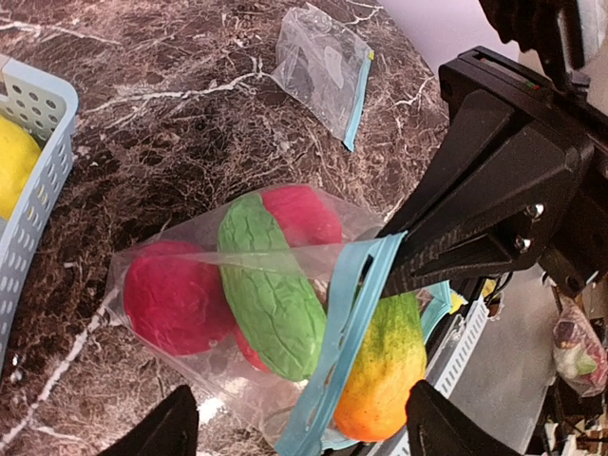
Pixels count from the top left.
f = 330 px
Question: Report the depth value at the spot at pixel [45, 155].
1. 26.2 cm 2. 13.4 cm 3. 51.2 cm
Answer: 2

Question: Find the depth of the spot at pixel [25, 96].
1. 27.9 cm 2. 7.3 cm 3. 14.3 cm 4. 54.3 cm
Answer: 3

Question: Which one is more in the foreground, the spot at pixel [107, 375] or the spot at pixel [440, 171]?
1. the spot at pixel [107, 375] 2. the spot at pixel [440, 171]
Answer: 2

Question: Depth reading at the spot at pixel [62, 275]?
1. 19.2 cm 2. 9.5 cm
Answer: 1

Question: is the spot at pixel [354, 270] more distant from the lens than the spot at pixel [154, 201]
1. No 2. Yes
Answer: 1

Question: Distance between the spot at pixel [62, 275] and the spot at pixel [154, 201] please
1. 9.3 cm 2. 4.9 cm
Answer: 1

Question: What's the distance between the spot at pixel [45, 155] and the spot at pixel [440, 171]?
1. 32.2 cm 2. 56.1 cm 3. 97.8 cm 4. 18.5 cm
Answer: 4

